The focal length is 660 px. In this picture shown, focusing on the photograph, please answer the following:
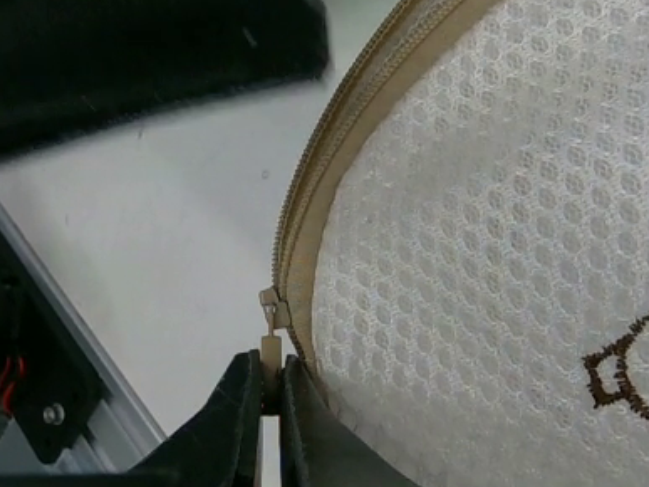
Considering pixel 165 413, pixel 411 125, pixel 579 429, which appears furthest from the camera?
pixel 165 413

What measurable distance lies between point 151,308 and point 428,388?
264 millimetres

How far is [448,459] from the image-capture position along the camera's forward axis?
12.7 cm

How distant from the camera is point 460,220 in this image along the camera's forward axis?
133mm

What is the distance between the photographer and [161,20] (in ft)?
0.303

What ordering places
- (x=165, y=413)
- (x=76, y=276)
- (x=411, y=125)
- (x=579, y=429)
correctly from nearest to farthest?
(x=579, y=429) → (x=411, y=125) → (x=165, y=413) → (x=76, y=276)

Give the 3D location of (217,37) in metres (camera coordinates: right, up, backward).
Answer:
(-0.016, 0.030, -0.095)

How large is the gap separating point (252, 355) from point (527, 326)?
5.8 centimetres

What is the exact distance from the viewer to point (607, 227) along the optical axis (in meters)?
0.121

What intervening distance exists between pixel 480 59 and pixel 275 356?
0.237ft

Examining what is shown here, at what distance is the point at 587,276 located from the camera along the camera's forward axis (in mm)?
121

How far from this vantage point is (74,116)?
3.71 inches

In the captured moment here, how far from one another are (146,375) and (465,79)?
0.934 feet

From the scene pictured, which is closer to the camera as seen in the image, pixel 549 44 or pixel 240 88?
pixel 240 88

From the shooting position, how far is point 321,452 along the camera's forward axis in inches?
3.59

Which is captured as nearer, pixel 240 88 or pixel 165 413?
pixel 240 88

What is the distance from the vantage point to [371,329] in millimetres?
137

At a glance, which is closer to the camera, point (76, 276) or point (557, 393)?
point (557, 393)

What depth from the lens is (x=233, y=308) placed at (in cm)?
33.4

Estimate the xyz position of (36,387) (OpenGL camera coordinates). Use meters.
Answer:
(-0.182, -0.090, -0.400)

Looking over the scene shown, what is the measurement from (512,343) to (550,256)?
0.69 inches

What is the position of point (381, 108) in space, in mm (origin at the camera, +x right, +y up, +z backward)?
(12, 28, -140)

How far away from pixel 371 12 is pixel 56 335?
261 mm
